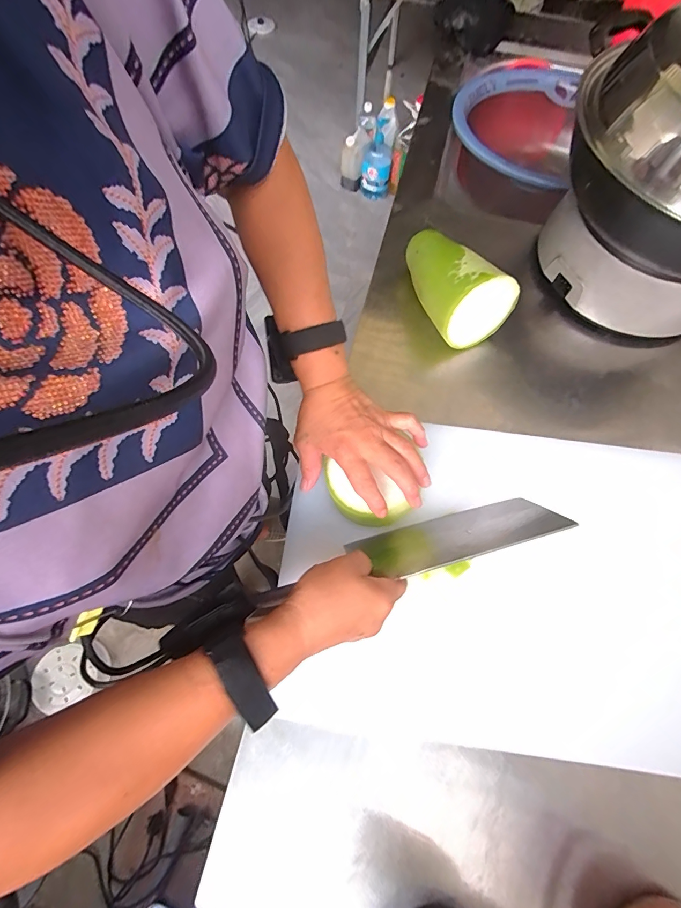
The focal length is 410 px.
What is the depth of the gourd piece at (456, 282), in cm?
54.2
